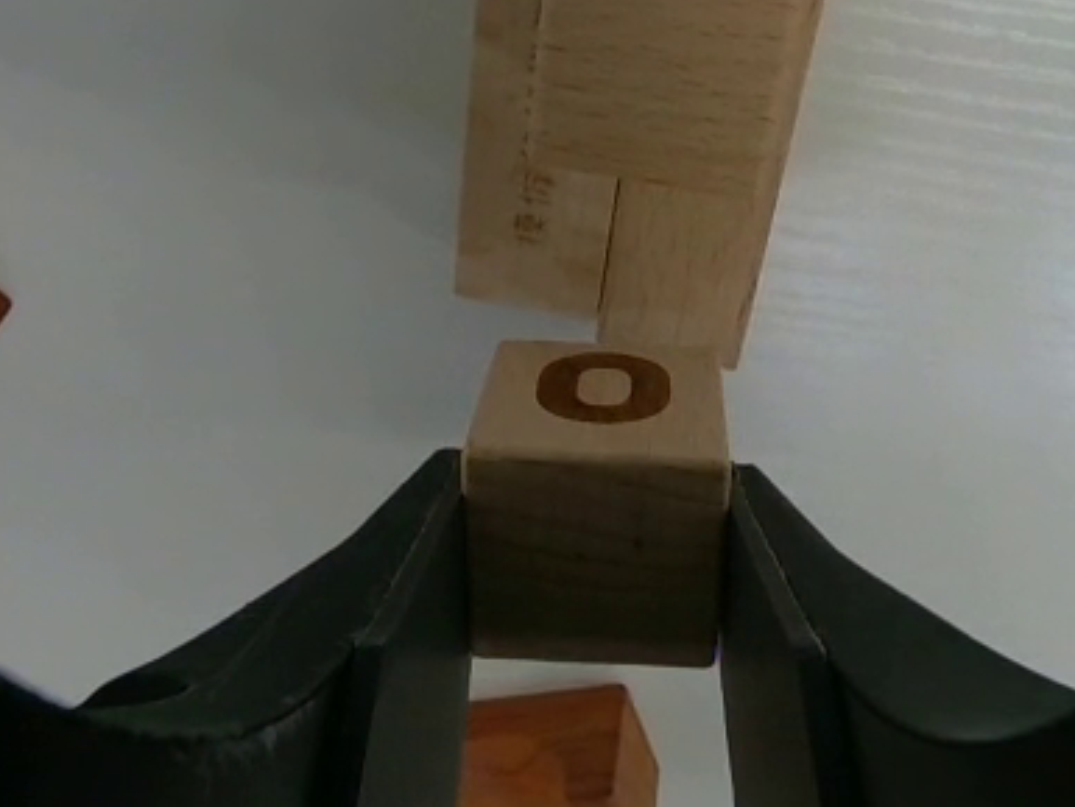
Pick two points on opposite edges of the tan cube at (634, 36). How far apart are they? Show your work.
True span ≈ 2.9 cm
Edge pixels: (541, 22), (792, 60)
Span in the image = √((792 - 541)² + (60 - 22)²) = 254 px
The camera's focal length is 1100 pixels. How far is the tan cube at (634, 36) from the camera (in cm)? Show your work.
Depth = focal length × true span / span in the image = 1100 × 2.9 / 254 = 12.6 cm
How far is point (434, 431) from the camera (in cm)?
21.6
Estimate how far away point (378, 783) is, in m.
0.08
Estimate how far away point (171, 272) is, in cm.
20.5
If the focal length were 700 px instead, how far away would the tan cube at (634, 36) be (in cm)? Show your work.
Depth = focal length × true span / span in the image = 700 × 2.9 / 254 = 8.0 cm
